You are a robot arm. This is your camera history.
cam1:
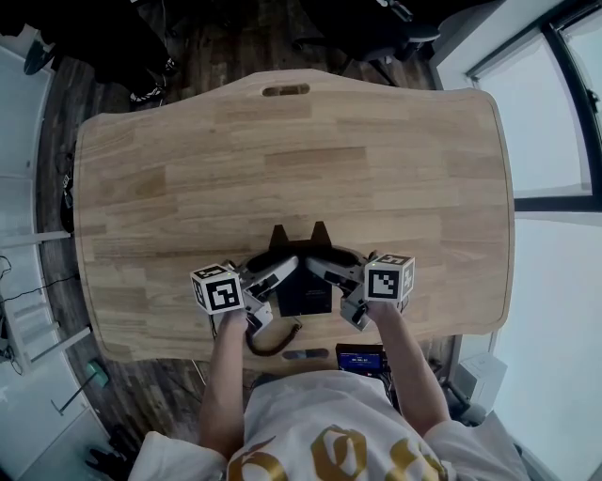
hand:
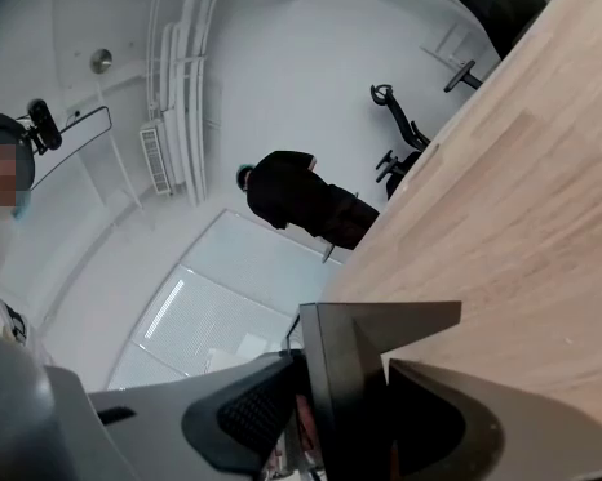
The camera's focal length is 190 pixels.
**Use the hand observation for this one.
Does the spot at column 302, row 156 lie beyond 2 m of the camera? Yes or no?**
No.

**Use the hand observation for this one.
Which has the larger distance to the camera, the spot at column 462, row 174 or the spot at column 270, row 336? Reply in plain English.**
Probably the spot at column 270, row 336.

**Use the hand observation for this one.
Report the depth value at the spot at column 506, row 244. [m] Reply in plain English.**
That's 0.09 m.

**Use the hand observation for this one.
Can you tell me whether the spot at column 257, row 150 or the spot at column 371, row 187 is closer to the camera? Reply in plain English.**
The spot at column 371, row 187 sits closer.

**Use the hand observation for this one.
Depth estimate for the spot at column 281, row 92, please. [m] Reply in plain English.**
Roughly 1.85 m from the viewpoint.

